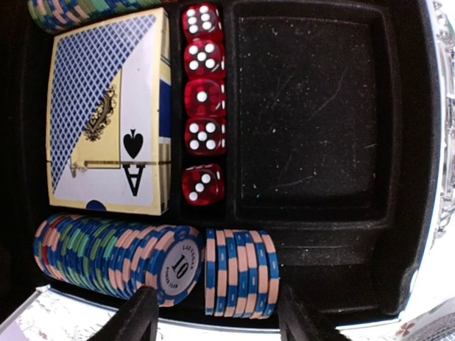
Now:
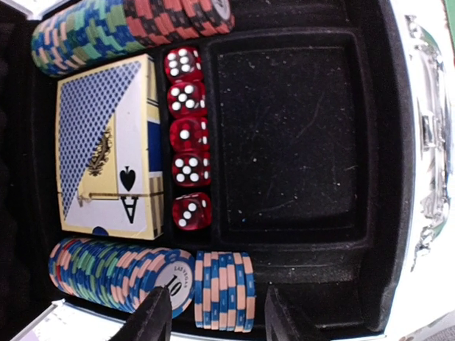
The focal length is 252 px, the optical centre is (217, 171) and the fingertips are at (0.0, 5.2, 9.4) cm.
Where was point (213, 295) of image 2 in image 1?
[230, 277]
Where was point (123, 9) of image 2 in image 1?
out of view
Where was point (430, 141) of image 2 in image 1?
[450, 124]
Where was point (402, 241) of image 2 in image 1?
[427, 220]
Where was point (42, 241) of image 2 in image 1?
[26, 218]
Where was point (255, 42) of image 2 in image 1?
[280, 8]
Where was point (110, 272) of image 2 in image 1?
[107, 254]
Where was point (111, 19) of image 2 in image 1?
out of view
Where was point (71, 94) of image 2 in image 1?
[70, 50]
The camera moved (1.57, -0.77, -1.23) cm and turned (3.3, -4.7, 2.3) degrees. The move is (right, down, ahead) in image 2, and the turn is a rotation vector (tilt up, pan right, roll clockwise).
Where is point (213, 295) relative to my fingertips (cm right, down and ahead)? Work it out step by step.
Same point in image 1: (230, 277)
Lens distortion: large, but it has little effect on this depth
With the camera's turn undone = (230, 277) rotated by (-3.3, 4.7, -2.3) degrees = (256, 294)
Disparity in x = 256 - 213 = 43 px
Pixels from centre = 256 - 217 = 39 px
Depth = (focal length * move right - pixels from centre * move ahead) / disparity = (252 * 1.57 - 39 * (-1.23)) / 43 = (395.64 - (-47.97)) / 43 = 443.61 / 43 = 10.3 cm
Right of the camera: about -0.2 cm
Down from the camera: about 5.5 cm
Offset = (right, down, depth) - fingertips = (-0.2, 5.5, 10.3) - (0.0, 5.2, 9.4) = (-0.2, 0.3, 0.9) cm
If I closed now, would that point be between the fingertips? maybe
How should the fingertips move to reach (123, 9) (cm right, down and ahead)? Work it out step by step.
Same point in image 1: out of view, so can't triangulate
Estimated depth: about 9.2 cm
Right of the camera: about -4.3 cm
Down from the camera: about -7.3 cm
Offset = (right, down, depth) - fingertips = (-4.3, -7.3, 9.2) - (0.0, 5.2, 9.4) = (-4.3, -12.5, -0.2) cm
If I closed now, would that point be between the fingertips? no
